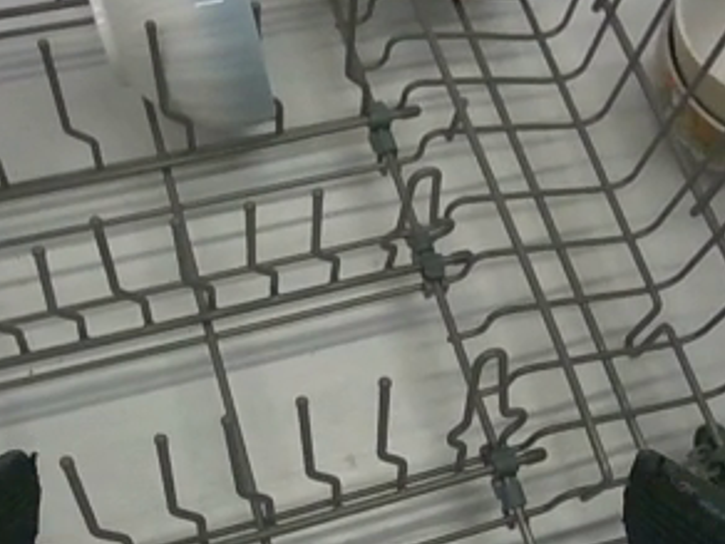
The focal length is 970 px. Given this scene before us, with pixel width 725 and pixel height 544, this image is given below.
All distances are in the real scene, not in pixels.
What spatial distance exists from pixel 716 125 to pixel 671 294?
0.091m

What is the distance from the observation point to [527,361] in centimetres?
47.6

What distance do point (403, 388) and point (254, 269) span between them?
0.295 feet

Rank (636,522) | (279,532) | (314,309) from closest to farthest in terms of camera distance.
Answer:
(636,522) → (279,532) → (314,309)

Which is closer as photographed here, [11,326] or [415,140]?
[11,326]

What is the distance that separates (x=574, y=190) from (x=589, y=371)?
0.100 meters

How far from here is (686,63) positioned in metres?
0.477

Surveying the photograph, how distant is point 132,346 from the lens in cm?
44.9

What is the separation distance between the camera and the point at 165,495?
423mm

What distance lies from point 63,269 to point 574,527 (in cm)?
27.1

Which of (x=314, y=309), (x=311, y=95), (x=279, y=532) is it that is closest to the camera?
(x=279, y=532)

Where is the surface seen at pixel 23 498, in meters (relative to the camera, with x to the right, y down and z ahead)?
(-0.051, 0.034, 0.143)

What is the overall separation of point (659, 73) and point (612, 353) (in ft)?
0.508

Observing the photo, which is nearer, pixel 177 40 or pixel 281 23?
pixel 177 40

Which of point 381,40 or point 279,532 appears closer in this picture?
point 279,532

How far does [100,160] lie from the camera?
1.535ft

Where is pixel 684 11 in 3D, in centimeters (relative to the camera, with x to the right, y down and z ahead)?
(16.1, -13.0, 49.5)

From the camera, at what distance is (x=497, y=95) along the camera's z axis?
0.525 m

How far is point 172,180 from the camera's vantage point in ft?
1.575

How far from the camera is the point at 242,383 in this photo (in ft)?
1.477

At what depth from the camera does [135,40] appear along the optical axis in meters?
0.422

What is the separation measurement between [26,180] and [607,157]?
0.307m

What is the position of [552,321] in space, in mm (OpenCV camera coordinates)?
(90, 24, 458)
